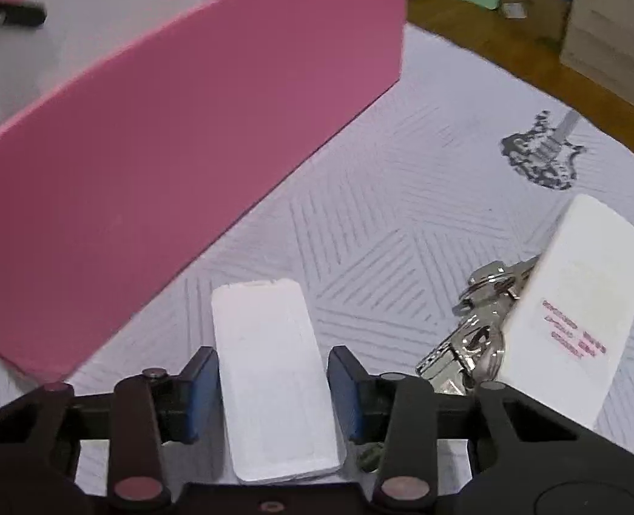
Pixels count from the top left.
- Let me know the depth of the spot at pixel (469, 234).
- About 0.213 m.
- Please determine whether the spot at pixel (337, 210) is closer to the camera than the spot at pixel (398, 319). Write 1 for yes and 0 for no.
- 0
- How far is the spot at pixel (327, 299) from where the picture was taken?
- About 0.195 m.
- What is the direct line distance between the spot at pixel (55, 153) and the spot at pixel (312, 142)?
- About 0.144 m.
